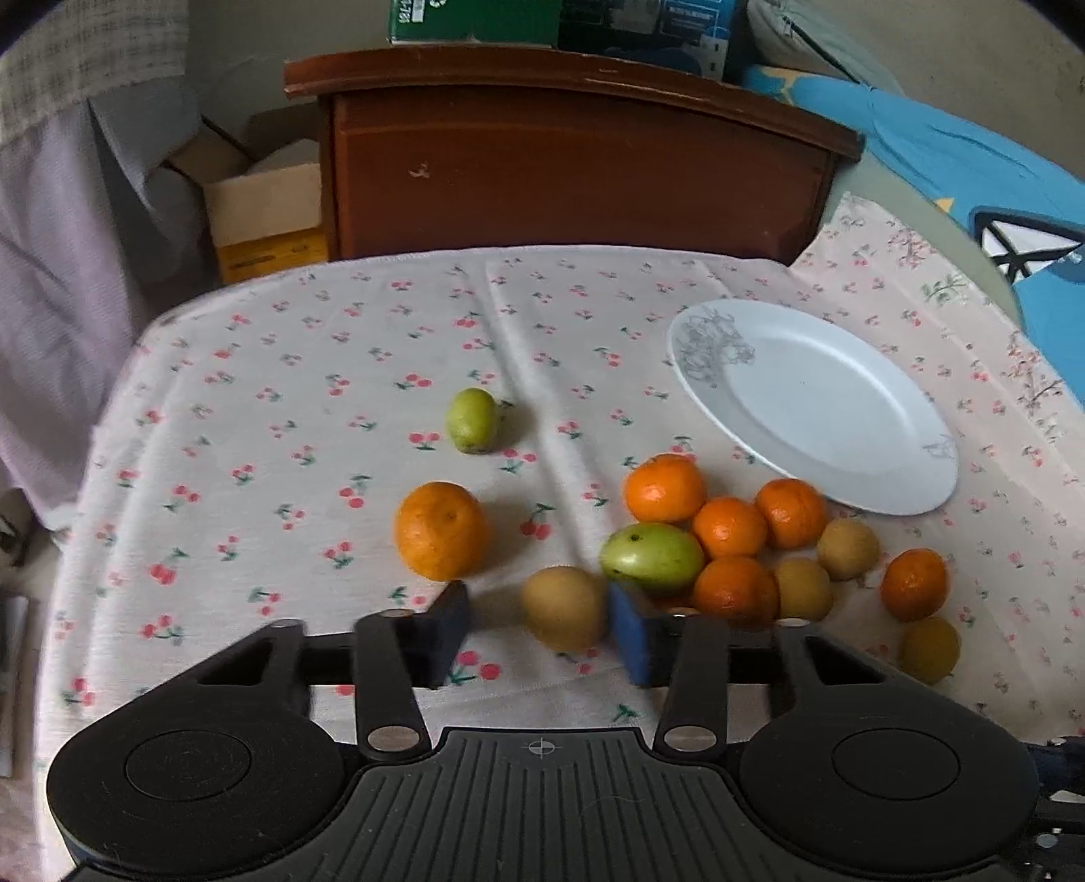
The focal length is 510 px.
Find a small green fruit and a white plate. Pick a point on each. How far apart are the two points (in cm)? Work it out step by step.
Small green fruit: pixel (472, 420), depth ≈ 21.8 cm
White plate: pixel (804, 396), depth ≈ 28.6 cm
Offset in the image plane ≈ 19.5 cm
Depth offset = 28.6 − 21.8 = 6.8 cm
Total distance = √(offset in the image plane² + depth offset²) = √(19.5² + 6.8²) = 20.7 cm
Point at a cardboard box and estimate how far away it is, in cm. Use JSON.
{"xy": [262, 206], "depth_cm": 39.8}
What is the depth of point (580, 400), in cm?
25.9
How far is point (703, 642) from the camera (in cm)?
8.8
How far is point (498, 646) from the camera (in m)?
0.164
